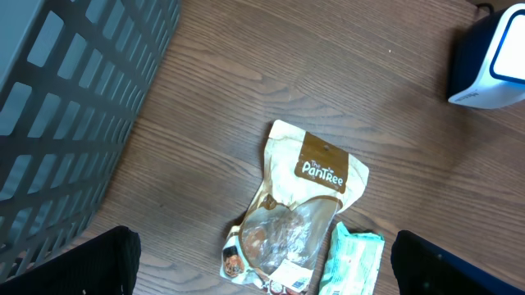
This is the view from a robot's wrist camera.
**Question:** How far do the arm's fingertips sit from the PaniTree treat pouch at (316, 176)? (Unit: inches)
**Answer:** Around 9.6in to the PaniTree treat pouch at (316, 176).

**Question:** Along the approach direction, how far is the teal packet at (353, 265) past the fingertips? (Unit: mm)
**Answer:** Around 180mm to go.

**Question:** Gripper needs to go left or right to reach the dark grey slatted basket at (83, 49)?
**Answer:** I'd say left.

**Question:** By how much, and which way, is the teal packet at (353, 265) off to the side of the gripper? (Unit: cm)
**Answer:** It's 12.0cm to the right.

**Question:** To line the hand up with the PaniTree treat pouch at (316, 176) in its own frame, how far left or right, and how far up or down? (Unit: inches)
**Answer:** The gripper should go 2.5in to the right and 4.1in down.

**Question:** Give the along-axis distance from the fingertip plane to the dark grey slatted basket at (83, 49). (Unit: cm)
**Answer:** Around 10.4cm to go.

